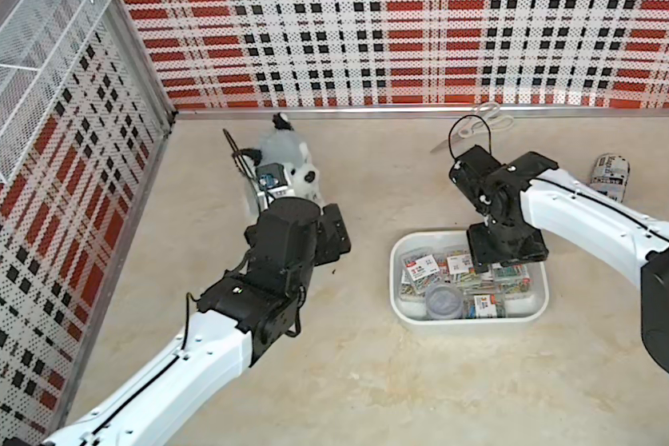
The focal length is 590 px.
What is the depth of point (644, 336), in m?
0.57
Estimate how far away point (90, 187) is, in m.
1.01
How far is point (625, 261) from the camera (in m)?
0.57
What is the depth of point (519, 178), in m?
0.69
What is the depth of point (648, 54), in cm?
119.6
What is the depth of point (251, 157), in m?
0.89
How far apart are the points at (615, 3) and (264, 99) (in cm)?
74.3
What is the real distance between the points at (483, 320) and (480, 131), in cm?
42.5
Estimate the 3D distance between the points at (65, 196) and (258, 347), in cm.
55.9
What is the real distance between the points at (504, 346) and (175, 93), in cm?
84.4
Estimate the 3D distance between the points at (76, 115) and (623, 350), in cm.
96.5
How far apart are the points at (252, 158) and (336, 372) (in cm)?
35.1
